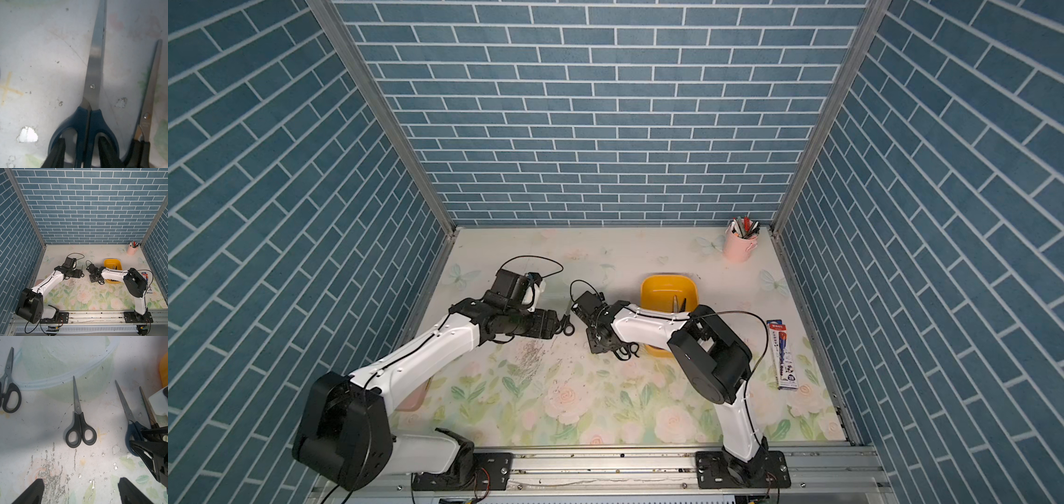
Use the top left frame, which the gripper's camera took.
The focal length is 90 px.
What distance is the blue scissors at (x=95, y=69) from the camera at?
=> roughly 0.092 m
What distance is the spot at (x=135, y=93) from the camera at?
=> roughly 0.095 m
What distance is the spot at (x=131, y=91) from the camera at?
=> roughly 0.095 m
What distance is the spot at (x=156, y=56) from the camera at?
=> roughly 0.094 m
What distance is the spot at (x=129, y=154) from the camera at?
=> roughly 0.098 m
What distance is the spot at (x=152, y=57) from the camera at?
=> roughly 0.094 m
